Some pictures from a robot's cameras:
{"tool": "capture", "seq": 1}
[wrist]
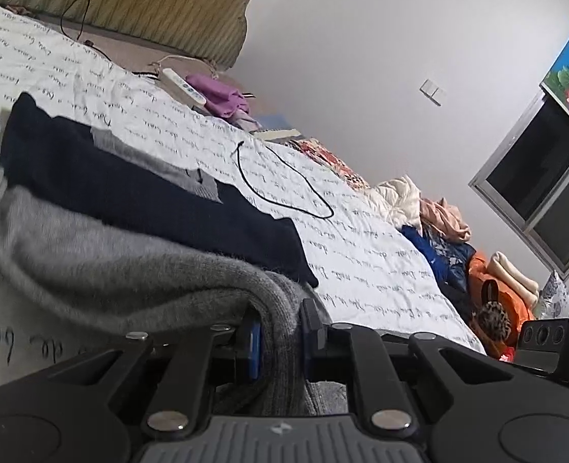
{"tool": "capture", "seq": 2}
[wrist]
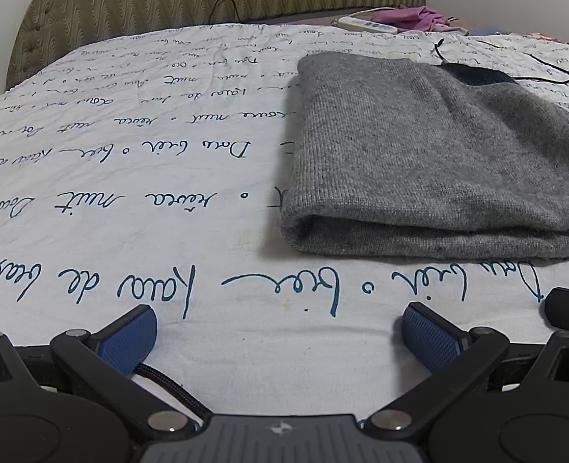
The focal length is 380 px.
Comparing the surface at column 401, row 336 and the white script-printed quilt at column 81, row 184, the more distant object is the white script-printed quilt at column 81, row 184.
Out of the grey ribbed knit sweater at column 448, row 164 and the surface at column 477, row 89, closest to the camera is the grey ribbed knit sweater at column 448, row 164.
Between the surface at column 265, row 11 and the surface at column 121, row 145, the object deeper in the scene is the surface at column 265, row 11.
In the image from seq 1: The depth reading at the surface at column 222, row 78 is 1.8 m.
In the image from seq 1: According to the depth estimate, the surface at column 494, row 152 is 2.2 m from the camera.
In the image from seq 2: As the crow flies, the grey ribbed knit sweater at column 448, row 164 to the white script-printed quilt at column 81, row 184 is 0.2 m.
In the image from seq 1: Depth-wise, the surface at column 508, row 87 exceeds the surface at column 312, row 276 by 1.5 m.
